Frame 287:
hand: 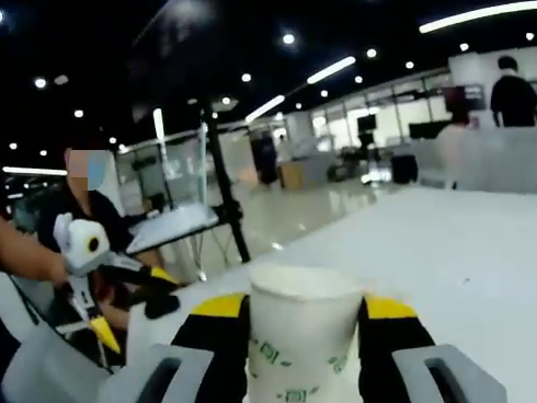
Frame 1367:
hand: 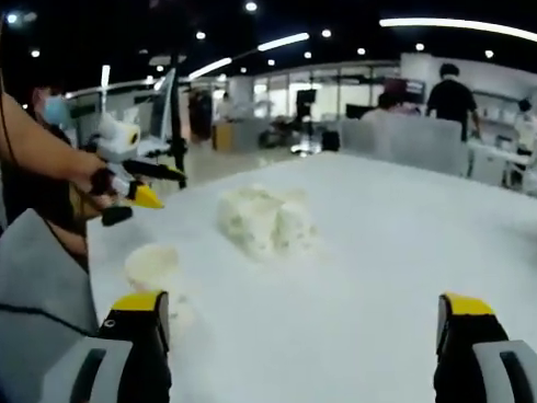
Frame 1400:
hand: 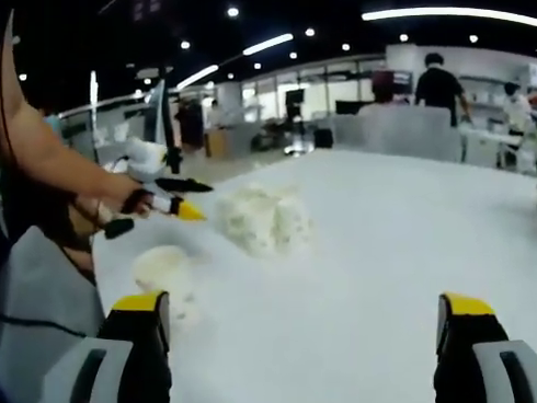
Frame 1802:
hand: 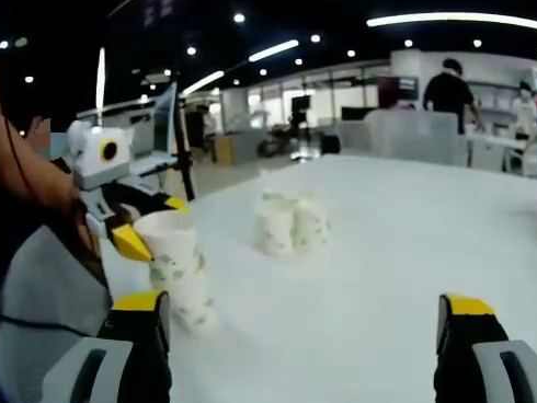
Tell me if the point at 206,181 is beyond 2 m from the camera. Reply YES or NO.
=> YES
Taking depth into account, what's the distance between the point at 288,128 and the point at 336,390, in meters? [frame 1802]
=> ~5.54 m
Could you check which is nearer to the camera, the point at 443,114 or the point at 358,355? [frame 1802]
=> the point at 358,355
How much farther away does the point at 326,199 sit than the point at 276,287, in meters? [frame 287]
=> ~4.07 m
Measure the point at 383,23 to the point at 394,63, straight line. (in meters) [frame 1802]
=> ~1.74 m
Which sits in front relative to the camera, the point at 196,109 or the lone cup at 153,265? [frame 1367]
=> the lone cup at 153,265
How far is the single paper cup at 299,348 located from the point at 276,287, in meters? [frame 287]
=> ~0.03 m
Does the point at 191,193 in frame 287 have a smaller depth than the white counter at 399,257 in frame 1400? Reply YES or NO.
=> NO
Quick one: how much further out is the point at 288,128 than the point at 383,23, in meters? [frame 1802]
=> ~2.90 m
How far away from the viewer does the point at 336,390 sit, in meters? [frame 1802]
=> ~0.16 m
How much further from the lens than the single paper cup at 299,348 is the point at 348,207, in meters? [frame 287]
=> ~3.34 m
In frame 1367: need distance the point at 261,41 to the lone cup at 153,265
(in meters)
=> ~5.30 m
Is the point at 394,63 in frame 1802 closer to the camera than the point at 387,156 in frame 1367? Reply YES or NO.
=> NO
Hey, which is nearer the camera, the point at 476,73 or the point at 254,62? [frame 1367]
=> the point at 476,73
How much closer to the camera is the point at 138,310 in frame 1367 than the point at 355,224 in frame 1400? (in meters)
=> 0.37 m
